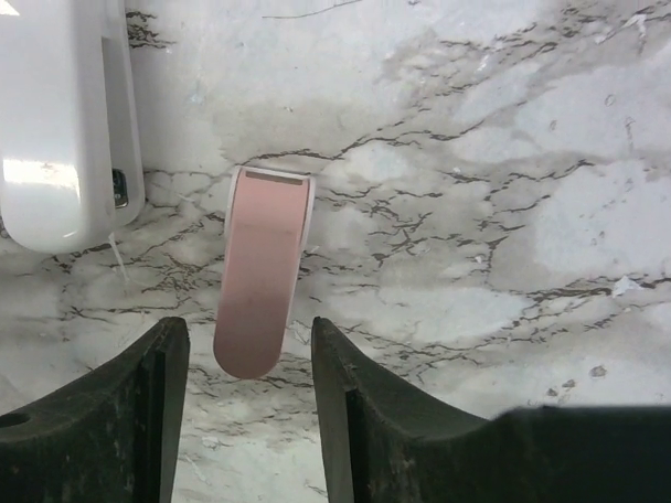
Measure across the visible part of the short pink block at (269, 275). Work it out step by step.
Physical span ≈ 2.2 cm
Edge pixels: (224, 268), (296, 280)
Span in pixels = √((296 − 224)² + (280 − 268)²) = 73 px
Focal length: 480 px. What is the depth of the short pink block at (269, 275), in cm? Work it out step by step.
Distance = focal length × physical span / span in pixels = 480 × 2.2 / 73 = 14.5 cm
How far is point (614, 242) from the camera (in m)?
0.17
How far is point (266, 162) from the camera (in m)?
0.17
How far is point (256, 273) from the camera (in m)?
0.15
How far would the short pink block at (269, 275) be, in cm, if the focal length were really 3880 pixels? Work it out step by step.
Distance = focal length × physical span / span in pixels = 3880 × 2.2 / 73 = 116.9 cm
